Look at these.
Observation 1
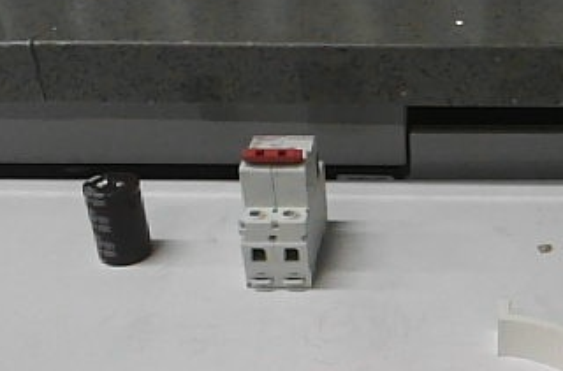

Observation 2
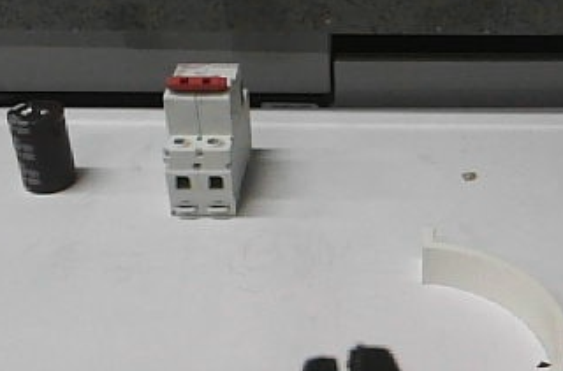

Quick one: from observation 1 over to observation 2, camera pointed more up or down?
Down

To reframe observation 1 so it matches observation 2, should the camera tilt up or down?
Down

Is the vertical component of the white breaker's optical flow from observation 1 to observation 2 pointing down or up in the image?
Up

